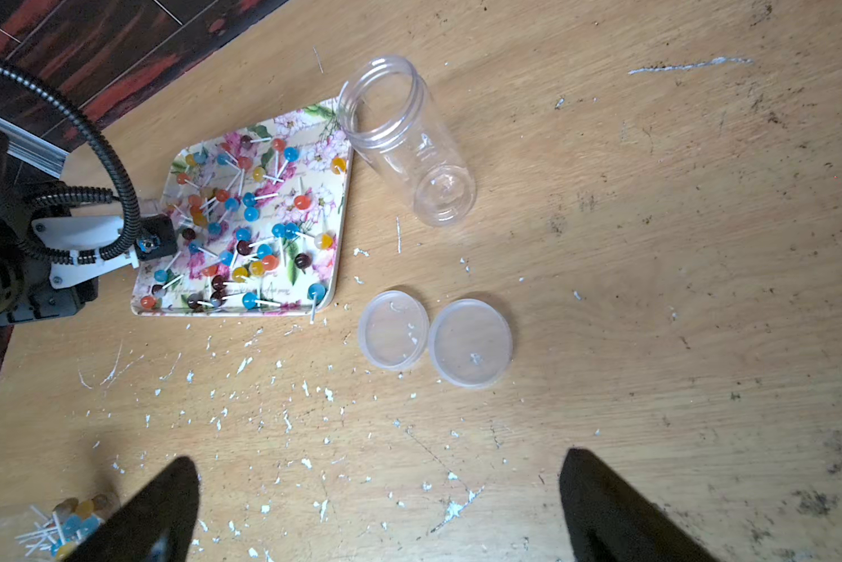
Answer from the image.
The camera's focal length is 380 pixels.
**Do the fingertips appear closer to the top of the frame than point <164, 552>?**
yes

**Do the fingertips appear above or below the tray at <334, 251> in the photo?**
below

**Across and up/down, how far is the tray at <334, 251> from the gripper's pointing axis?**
3.6 centimetres to the left and 5.2 centimetres down

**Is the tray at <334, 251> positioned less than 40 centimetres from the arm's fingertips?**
yes

